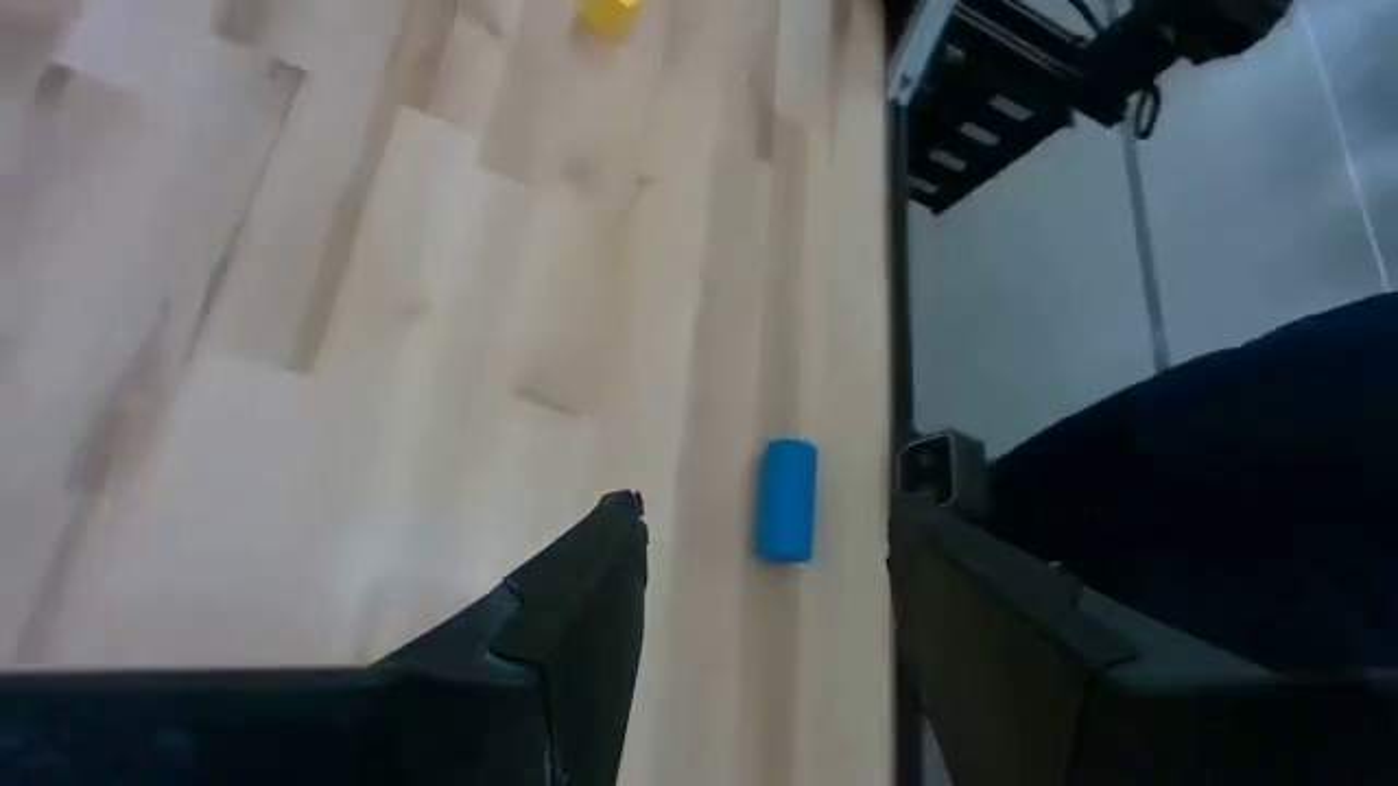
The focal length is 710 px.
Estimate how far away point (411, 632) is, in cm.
29.5
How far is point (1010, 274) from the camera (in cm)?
194.3
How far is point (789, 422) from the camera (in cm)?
41.4
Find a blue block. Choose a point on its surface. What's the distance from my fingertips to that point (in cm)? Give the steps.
Where the fingertips would meet: pixel (770, 524), depth ≈ 11.0 cm
Blue block: pixel (789, 459), depth ≈ 37.5 cm
Forward = object depth - fingertip depth = 37.5 - 11.0 = 26.5 cm
Right of the fingertips ≈ 3.5 cm
Down from the fingertips ≈ 1.2 cm
Distance = √(forward² + right² + down²) = √(26.5² + 3.5² + 1.2²) = 26.8 cm
